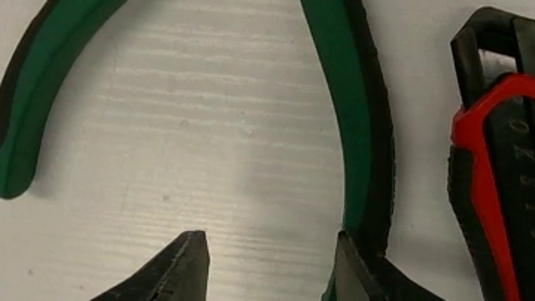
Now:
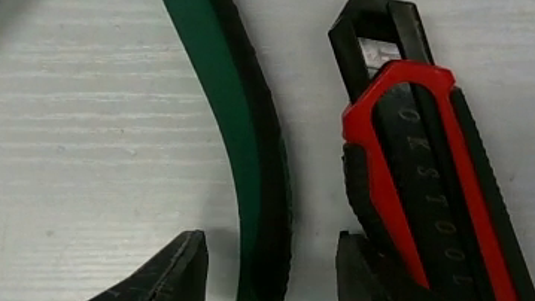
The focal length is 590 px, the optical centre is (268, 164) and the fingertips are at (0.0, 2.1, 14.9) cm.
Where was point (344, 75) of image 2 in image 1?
[461, 82]
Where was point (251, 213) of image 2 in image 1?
[357, 200]
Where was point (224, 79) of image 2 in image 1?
[347, 76]
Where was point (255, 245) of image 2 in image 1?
[358, 229]
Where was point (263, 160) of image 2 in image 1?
[373, 153]
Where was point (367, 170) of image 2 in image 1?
[471, 174]
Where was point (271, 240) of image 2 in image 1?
[372, 227]
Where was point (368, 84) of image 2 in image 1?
[483, 93]
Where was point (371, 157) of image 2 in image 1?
[477, 162]
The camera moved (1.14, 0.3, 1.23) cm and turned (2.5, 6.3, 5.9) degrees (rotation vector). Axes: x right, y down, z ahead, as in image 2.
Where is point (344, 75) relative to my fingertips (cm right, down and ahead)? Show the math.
Match in image 1: (461, 82)
Lens distortion: small
Corrected for the turn = (461, 82) rotated by (-2.5, -6.3, -5.9) degrees = (383, 95)
Shift in x = 383 - 344 = 39 px
Pixels from centre = 383 - 268 = 115 px
Depth = (focal length · move right - pixels from centre · move ahead) / shift = (590 · 1.14 - 115 · 1.23) / 39 = (672.6 - 141.45) / 39 = 531.15 / 39 = 13.6 cm
Right of the camera = (x - centre x) · depth / focal length = (344 - 268) · 13.6 / 590 = 1.8 cm
Down from the camera = (y - centre y) · depth / focal length = (75 - 164) · 13.6 / 590 = -2.1 cm
Offset = (right, down, depth) - fingertips = (1.8, -2.1, 13.6) - (0.0, 2.1, 14.9) = (1.8, -4.2, -1.3) cm
Between the fingers? no
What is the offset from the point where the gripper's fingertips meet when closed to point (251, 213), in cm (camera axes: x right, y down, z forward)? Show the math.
Match in image 1: (357, 200)
Lens distortion: small
Corrected for the turn = (357, 200) rotated by (-2.5, -6.3, -5.9) degrees = (296, 219)
Shift in x = 296 - 251 = 45 px
Pixels from centre = 296 - 268 = 28 px
Depth = (focal length · move right - pixels from centre · move ahead) / shift = (590 · 1.14 - 28 · 1.23) / 45 = (672.6 - 34.44) / 45 = 638.16 / 45 = 14.2 cm
Right of the camera = (x - centre x) · depth / focal length = (251 - 268) · 14.2 / 590 = -0.4 cm
Down from the camera = (y - centre y) · depth / focal length = (213 - 164) · 14.2 / 590 = 1.2 cm
Offset = (right, down, depth) - fingertips = (-0.4, 1.2, 14.2) - (0.0, 2.1, 14.9) = (-0.4, -0.9, -0.7) cm
Between the fingers? maybe
